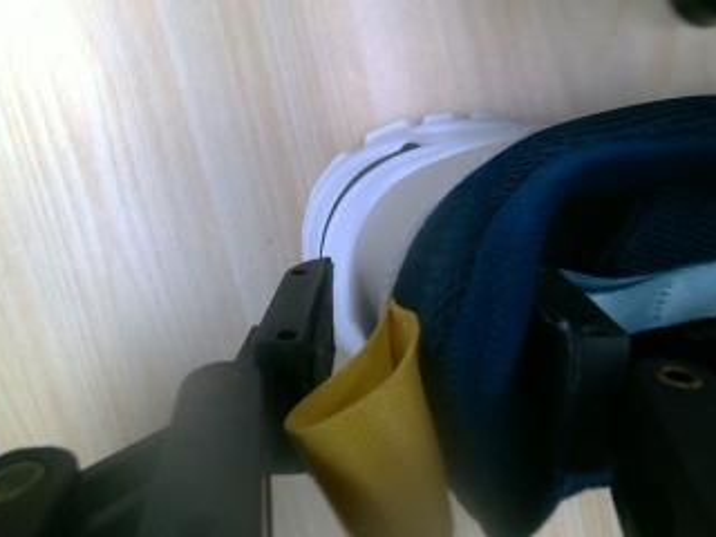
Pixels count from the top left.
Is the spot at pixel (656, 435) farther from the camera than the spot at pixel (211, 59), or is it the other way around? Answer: The spot at pixel (211, 59).
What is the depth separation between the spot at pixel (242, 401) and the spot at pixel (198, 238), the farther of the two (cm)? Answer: 9.9 centimetres.
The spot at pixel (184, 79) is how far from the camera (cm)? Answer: 15.4 centimetres.
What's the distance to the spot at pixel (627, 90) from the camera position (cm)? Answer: 14.6 centimetres.
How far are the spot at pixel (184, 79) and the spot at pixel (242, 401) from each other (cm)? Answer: 12.4 centimetres.
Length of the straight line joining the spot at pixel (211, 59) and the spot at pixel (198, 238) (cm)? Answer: 5.7 centimetres.
